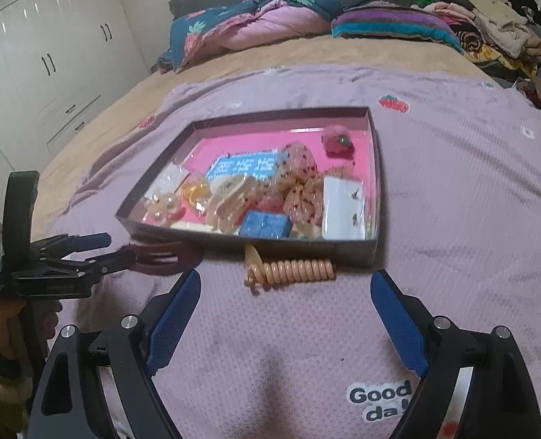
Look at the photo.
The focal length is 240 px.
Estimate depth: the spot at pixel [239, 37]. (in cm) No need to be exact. 98
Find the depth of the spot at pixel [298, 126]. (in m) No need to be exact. 0.35
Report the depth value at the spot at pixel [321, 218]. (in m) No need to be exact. 0.21
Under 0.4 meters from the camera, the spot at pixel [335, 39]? no
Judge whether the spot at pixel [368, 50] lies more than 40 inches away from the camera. no
